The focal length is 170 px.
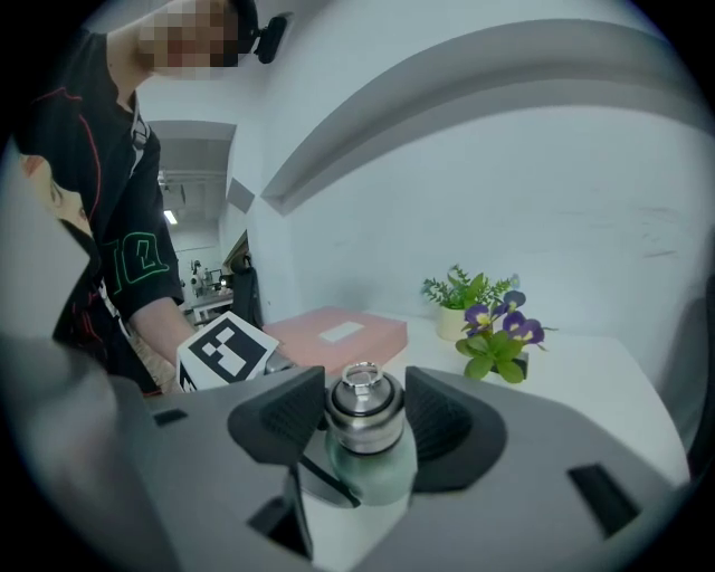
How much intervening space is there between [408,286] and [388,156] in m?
0.454

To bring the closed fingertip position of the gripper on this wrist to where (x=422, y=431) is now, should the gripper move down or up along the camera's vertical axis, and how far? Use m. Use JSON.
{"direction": "down", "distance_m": 0.036}

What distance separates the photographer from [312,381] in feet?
0.309

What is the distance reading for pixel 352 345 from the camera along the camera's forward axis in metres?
0.298

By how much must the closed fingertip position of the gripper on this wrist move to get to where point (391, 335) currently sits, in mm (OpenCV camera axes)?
(70, 57, 230)

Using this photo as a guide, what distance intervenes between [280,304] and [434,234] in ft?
3.573

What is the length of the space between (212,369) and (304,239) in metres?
0.933

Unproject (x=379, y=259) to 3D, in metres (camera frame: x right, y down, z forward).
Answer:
(0.067, -0.086, 0.614)

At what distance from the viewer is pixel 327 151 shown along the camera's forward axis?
650 mm

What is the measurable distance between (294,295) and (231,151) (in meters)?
1.206

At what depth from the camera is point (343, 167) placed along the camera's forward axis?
0.636m

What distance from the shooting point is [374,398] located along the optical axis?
9.6 centimetres

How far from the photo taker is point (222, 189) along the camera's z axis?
2.659m

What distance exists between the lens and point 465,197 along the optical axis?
376mm

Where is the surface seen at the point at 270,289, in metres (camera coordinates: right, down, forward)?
(-0.634, 0.049, 1.098)

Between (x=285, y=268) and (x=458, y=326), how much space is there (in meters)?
1.106

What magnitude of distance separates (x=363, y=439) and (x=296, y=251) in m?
1.083

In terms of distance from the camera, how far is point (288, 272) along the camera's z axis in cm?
114.0

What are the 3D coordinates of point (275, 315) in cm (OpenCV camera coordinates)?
(-62.7, 23.9, 113.9)

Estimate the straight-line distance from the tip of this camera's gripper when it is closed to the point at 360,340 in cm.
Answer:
21.8

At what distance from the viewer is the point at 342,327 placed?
375mm

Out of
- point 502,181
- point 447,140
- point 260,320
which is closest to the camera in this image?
point 502,181

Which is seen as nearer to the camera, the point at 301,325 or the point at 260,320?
the point at 301,325

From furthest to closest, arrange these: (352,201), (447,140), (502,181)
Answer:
(352,201) > (447,140) > (502,181)

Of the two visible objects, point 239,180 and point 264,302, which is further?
point 264,302

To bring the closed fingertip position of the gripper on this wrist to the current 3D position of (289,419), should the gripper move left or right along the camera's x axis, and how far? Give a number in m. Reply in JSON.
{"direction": "left", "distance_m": 0.030}
